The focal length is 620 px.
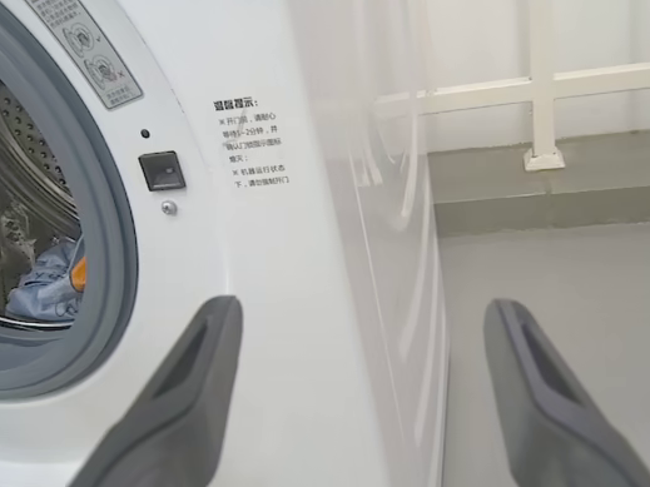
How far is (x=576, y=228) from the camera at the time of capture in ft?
3.184

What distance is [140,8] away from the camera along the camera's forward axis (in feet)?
0.877

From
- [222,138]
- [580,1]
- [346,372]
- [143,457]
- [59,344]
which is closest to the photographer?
[143,457]

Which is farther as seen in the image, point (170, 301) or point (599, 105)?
point (599, 105)

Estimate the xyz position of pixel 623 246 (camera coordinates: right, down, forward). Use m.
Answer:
(0.448, 0.003, 0.906)

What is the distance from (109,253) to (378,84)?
19.9 centimetres

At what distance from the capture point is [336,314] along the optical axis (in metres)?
0.327

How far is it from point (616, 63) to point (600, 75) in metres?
0.043

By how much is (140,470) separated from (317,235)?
0.234 m

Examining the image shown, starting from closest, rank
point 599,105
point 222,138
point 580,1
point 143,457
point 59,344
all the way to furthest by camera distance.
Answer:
point 143,457
point 222,138
point 59,344
point 580,1
point 599,105

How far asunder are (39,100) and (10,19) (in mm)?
42

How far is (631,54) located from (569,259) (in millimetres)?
335

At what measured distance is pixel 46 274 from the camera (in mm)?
510

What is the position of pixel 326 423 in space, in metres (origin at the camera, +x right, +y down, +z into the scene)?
(0.002, 0.107, 0.373)

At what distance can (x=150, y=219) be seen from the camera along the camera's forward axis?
349mm

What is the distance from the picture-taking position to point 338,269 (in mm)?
314

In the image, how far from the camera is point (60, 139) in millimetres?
331

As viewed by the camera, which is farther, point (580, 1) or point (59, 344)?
point (580, 1)

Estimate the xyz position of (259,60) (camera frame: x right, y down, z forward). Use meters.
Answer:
(-0.028, -0.080, 0.267)

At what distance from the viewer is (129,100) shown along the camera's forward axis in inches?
12.33

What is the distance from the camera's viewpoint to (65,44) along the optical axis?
30.6 centimetres

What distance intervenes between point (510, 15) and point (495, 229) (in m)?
0.339

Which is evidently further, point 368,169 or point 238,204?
point 368,169
